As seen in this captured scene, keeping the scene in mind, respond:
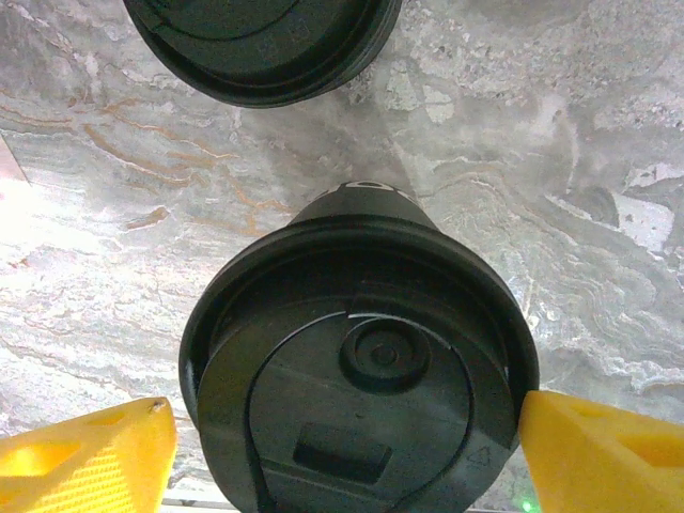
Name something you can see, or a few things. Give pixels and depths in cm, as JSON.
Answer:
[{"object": "black lid", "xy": [358, 374], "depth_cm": 9.0}]

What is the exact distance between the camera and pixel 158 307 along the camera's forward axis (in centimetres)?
22.8

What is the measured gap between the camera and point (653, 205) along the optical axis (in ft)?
0.62

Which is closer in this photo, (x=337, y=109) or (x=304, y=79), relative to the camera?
(x=304, y=79)

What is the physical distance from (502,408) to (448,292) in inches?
1.10

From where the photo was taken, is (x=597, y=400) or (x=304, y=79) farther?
(x=597, y=400)

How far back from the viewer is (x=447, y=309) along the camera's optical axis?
0.08 m

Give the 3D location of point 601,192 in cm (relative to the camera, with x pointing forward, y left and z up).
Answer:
(18.8, -11.7, 2.9)

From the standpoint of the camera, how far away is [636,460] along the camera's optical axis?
0.06 m

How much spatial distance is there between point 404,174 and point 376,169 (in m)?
0.01

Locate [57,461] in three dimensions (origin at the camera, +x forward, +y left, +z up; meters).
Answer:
(0.072, 0.050, -0.035)

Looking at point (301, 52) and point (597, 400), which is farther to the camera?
point (597, 400)

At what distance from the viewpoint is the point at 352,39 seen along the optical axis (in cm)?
12.7

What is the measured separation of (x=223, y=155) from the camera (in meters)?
0.19

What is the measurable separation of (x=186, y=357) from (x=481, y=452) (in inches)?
2.85

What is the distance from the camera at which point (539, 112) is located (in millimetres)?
177

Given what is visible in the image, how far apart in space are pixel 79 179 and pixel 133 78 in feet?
0.19

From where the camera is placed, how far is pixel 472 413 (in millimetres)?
90
